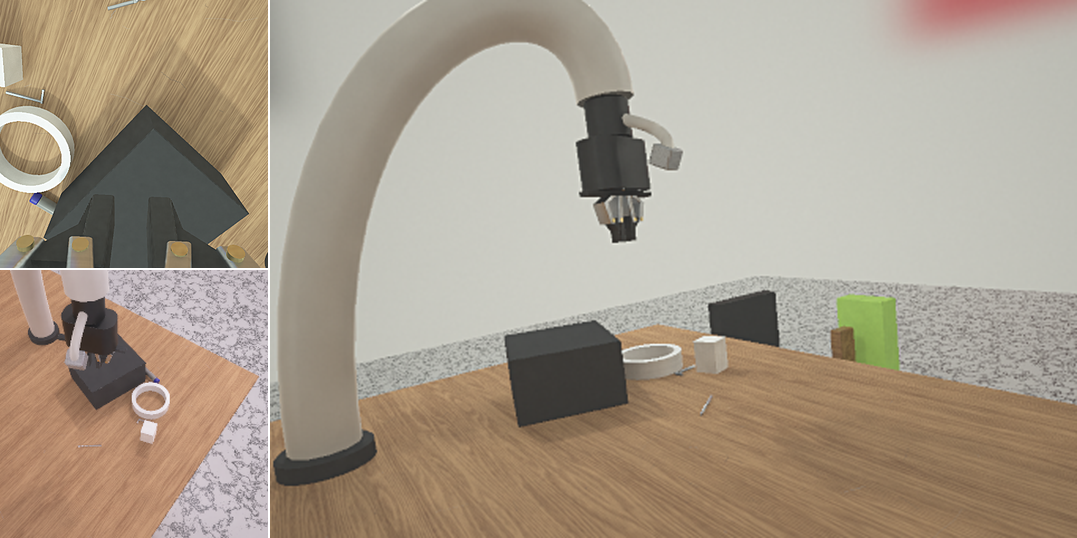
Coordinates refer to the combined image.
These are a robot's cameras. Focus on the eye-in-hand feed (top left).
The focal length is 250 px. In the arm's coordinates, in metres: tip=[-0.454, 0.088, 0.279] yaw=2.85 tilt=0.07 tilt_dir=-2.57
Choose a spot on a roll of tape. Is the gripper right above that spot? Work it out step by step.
Roll of tape: pixel (7, 169)
Spot straight below the gripper: (127, 98)
Error right in the picture ≈ -0.135 m
Error up in the picture ≈ -0.083 m
Picture right, in the arm's axes = (cos(yaw), sin(yaw)) = (cos(2.85), sin(2.85)) = (-0.958, 0.287)
Picture up, in the arm's axes = (-sin(yaw), cos(yaw)) = (-0.287, -0.958)
Move = error right × picture right + error up × picture up = -0.135 × (-0.958, 0.287) + (-0.083) × (-0.287, -0.958) = (0.153, 0.041) m
Goal = tip + move = (-0.454, 0.088) + (0.153, 0.041) = (-0.301, 0.129) m
Distance to move = √(0.153² + 0.041²) = 0.158 m
Lined up (within 0.02 m)? 0.158 ≥ 0.02, so no
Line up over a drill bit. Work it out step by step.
Drill bit: pixel (123, 4)
Spot straight below the gripper: (127, 98)
Error right in the picture ≈ -0.006 m
Error up in the picture ≈ 0.086 m
Picture right, in the arm's axes = (cos(yaw), sin(yaw)) = (cos(2.85), sin(2.85)) = (-0.958, 0.287)
Picture up, in the arm's axes = (-sin(yaw), cos(yaw)) = (-0.287, -0.958)
Move = error right × picture right + error up × picture up = -0.006 × (-0.958, 0.287) + 0.086 × (-0.287, -0.958) = (-0.019, -0.084) m
Goal = tip + move = (-0.454, 0.088) + (-0.019, -0.084) = (-0.473, 0.004) m
Distance to move = √((-0.019)² + (-0.084)²) = 0.086 m
Lined up before the move (within 0.02 m)? 0.086 ≥ 0.02, so no
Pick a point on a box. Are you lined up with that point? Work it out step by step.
Box: pixel (140, 177)
Spot straight below the gripper: (127, 98)
Error right in the picture ≈ 0.013 m
Error up in the picture ≈ -0.051 m
Picture right, in the arm's axes = (cos(yaw), sin(yaw)) = (cos(2.85), sin(2.85)) = (-0.958, 0.287)
Picture up, in the arm's axes = (-sin(yaw), cos(yaw)) = (-0.287, -0.958)
Move = error right × picture right + error up × picture up = 0.013 × (-0.958, 0.287) + (-0.051) × (-0.287, -0.958) = (0.002, 0.053) m
Goal = tip + move = (-0.454, 0.088) + (0.002, 0.053) = (-0.452, 0.141) m
Distance to move = √(0.002² + 0.053²) = 0.053 m
Lined up (within 0.02 m)? 0.053 ≥ 0.02, so no
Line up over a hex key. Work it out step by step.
Hex key: pixel (27, 97)
Spot straight below the gripper: (127, 98)
Error right in the picture ≈ -0.103 m
Error up in the picture ≈ -0.002 m
Picture right, in the arm's axes = (cos(yaw), sin(yaw)) = (cos(2.85), sin(2.85)) = (-0.958, 0.287)
Picture up, in the arm's axes = (-sin(yaw), cos(yaw)) = (-0.287, -0.958)
Move = error right × picture right + error up × picture up = -0.103 × (-0.958, 0.287) + (-0.002) × (-0.287, -0.958) = (0.099, -0.028) m
Goal = tip + move = (-0.454, 0.088) + (0.099, -0.028) = (-0.355, 0.060) m
Distance to move = √(0.099² + (-0.028)²) = 0.103 m
Lined up before the move (within 0.02 m)? 0.103 ≥ 0.02, so no
